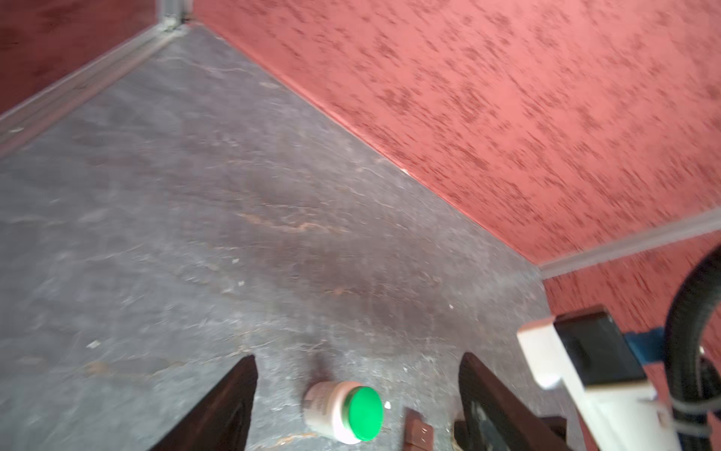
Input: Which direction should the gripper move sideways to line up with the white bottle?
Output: Left
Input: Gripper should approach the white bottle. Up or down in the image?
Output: Down
